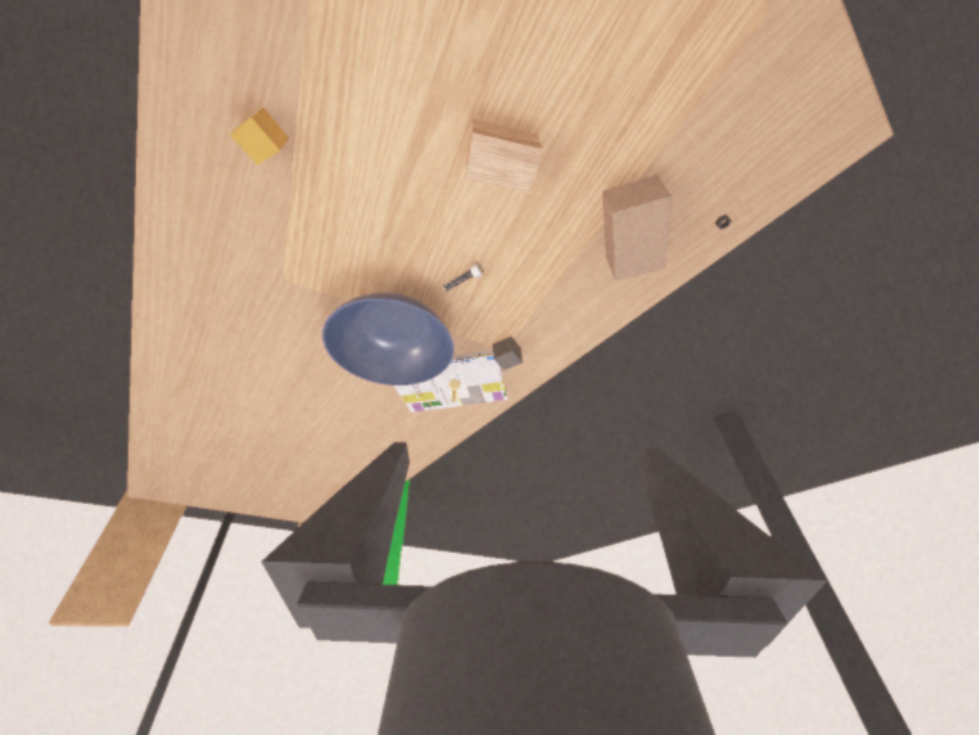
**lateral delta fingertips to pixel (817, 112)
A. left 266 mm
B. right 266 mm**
B

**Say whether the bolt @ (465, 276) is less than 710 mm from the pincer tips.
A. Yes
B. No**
A

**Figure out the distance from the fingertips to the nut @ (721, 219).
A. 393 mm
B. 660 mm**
A

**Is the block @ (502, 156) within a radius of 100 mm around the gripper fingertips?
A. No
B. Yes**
A

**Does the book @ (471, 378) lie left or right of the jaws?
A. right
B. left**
B

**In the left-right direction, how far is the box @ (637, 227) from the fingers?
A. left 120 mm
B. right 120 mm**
B

